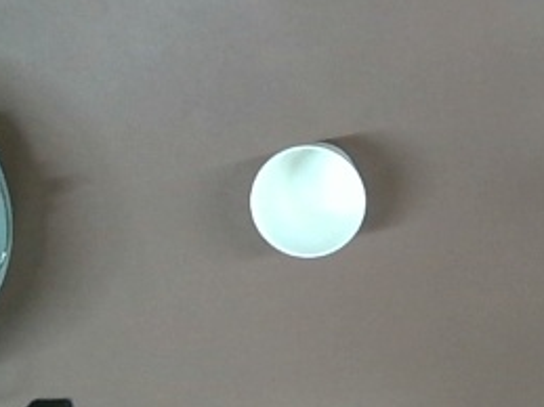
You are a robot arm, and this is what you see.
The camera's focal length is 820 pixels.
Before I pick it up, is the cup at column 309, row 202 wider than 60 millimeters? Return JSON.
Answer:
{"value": true}
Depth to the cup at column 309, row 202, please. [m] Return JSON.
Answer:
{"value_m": 0.545}
